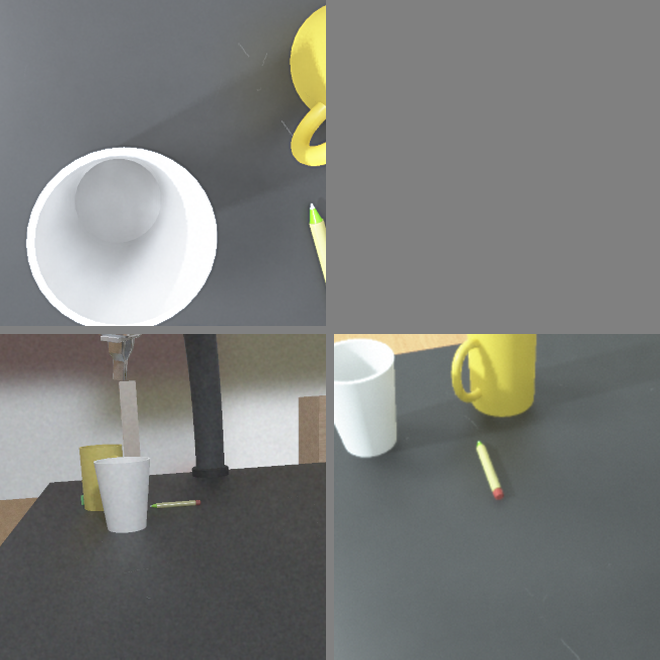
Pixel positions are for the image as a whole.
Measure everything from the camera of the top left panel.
depth at pixel <159, 256> - 304 mm.
closest between pixel <220, 25> and pixel <177, 189> - Pixel <177, 189>.
depth of the cup at <122, 239> - 343 mm.
depth of pixel <155, 151> - 343 mm.
pixel <46, 236>/pixel <299, 204> farther from lens - Pixel <299, 204>.
pixel <221, 108> range from camera - 344 mm.
